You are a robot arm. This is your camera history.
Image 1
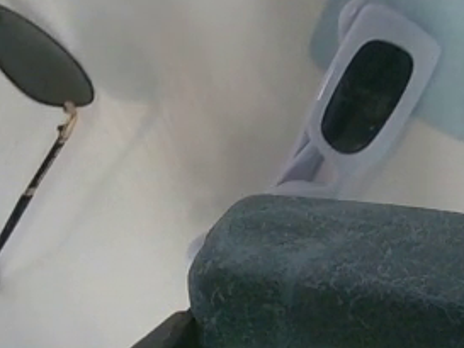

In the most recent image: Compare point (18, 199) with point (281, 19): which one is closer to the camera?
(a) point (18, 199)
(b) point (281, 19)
(b) point (281, 19)

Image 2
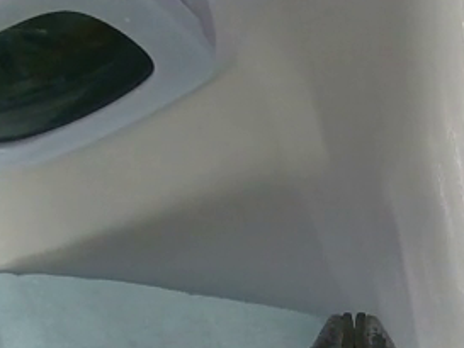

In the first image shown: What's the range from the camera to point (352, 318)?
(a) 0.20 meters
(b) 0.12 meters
(b) 0.12 meters

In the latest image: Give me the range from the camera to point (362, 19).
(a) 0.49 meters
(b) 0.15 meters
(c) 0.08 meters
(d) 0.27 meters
(b) 0.15 meters

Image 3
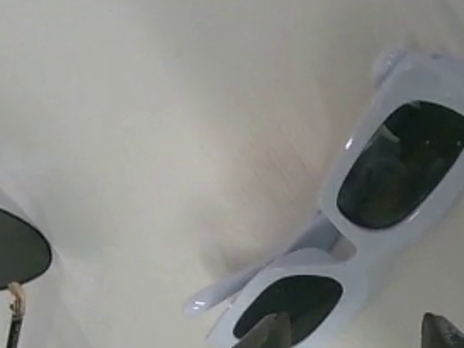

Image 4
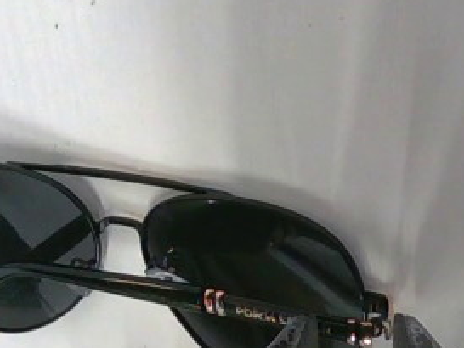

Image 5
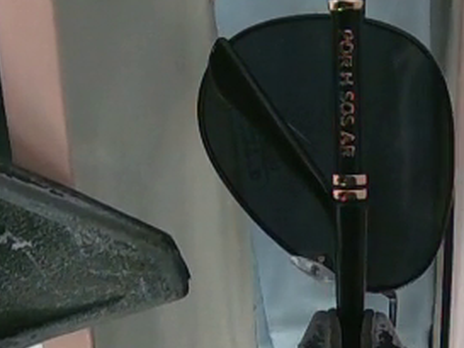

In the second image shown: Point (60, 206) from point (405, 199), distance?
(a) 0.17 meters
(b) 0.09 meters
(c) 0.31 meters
(b) 0.09 meters

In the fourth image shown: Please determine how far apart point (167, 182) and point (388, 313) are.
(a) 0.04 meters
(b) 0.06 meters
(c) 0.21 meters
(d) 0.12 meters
(b) 0.06 meters

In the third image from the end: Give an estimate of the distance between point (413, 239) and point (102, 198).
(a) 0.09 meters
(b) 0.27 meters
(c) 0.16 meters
(c) 0.16 meters

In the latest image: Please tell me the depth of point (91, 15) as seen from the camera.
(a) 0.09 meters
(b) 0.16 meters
(b) 0.16 meters

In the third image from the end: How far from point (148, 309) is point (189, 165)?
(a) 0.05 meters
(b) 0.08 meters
(b) 0.08 meters

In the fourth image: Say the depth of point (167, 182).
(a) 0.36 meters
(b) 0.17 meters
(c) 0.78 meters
(b) 0.17 meters

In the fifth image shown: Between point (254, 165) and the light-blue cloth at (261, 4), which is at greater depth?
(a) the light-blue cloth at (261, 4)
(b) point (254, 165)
(a) the light-blue cloth at (261, 4)

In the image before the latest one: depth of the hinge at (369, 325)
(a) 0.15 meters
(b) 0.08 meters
(a) 0.15 meters

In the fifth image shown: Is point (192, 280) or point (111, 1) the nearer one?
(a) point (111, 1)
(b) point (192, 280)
(a) point (111, 1)

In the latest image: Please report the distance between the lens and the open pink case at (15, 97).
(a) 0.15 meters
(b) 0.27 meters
(a) 0.15 meters

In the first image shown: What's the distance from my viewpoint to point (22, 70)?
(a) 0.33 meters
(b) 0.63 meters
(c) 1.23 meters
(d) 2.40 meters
(a) 0.33 meters

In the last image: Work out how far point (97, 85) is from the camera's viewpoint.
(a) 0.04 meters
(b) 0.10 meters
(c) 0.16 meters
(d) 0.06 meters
(c) 0.16 meters

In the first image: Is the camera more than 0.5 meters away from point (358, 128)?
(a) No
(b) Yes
(a) No

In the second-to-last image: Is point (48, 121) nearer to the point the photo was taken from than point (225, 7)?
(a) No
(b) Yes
(a) No

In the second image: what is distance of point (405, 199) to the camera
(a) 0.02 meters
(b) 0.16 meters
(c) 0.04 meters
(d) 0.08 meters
(b) 0.16 meters

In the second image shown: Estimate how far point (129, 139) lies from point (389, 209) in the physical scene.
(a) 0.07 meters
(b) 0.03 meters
(a) 0.07 meters

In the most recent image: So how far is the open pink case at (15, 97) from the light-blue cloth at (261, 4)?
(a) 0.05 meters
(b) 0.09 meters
(b) 0.09 meters

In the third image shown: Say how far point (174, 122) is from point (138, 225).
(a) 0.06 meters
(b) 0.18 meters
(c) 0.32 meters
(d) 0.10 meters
(a) 0.06 meters

